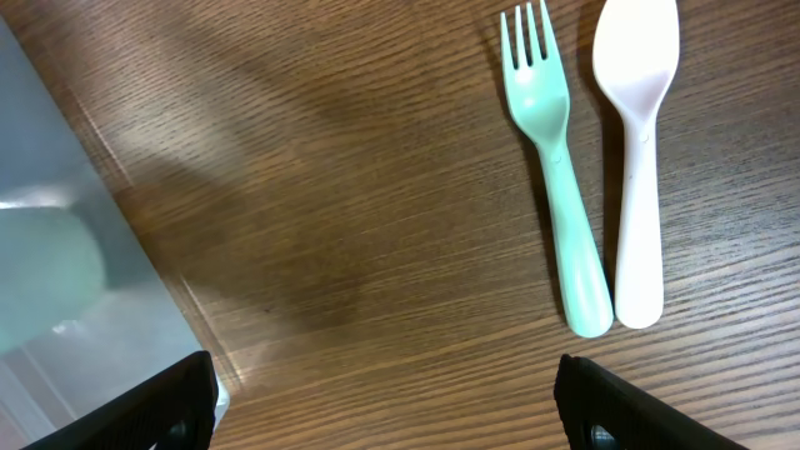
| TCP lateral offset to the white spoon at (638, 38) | right: 3.8 inches |
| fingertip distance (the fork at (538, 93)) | 5.3 inches |
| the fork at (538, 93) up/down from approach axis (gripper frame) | up: 2.0 inches |
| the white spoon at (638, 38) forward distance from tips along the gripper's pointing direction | 4.2 inches |
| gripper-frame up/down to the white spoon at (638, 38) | up: 2.8 inches |
